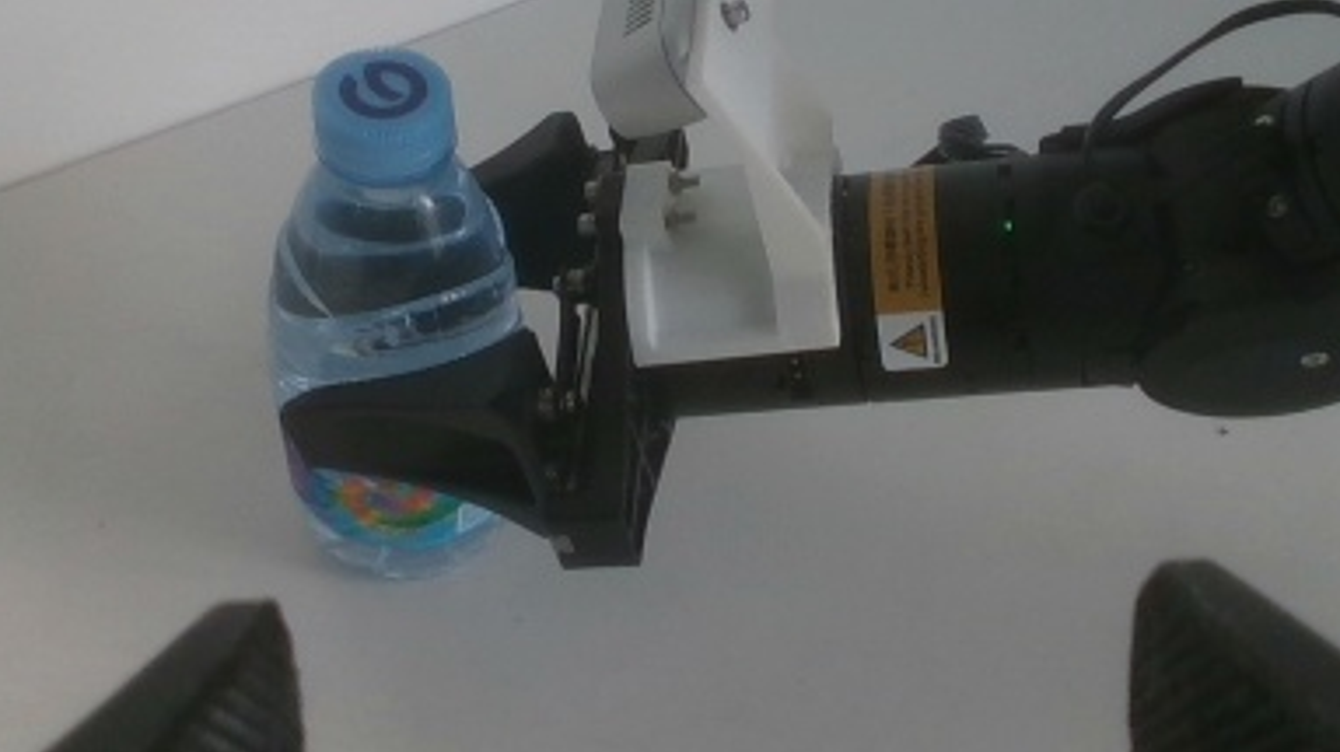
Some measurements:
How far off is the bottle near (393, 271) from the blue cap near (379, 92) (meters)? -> Straight line: 0.043 meters.
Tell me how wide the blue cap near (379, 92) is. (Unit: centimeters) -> Close to 3.2 centimeters.
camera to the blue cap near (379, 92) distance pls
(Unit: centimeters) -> Maybe 38.0 centimeters.
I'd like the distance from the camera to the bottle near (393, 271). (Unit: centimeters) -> About 38.6 centimeters from the camera.
